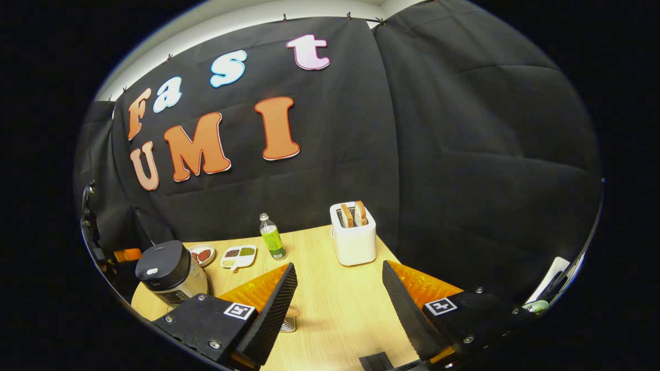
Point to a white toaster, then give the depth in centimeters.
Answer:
(354, 232), 47.9 centimeters

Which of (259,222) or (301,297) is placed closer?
(301,297)

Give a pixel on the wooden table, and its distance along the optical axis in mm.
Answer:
(340,309), 348 mm

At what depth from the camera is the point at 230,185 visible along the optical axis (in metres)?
0.754

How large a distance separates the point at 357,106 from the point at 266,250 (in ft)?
2.742

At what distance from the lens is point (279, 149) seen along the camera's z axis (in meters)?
0.755

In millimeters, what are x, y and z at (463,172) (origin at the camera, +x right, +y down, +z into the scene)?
(508, -59, 544)

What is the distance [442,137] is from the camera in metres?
0.595

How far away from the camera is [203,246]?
70.3 cm

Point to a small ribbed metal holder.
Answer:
[289, 321]

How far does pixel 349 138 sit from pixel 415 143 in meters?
0.310

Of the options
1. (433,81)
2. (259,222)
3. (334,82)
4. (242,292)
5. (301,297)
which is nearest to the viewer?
(242,292)

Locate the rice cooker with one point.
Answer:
(170, 270)

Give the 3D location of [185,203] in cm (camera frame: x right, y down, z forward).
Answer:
(-78.4, 11.1, 72.5)

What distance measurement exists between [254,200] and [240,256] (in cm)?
30.6

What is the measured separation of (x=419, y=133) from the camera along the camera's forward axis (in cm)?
70.1

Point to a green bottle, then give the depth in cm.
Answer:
[272,236], 58.9 cm

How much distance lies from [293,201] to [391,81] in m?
0.856

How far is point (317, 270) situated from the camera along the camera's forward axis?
1.737 feet

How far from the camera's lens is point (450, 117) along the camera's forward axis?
1.751ft

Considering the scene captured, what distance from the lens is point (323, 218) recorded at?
88.6 cm

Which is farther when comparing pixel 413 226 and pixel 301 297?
pixel 413 226
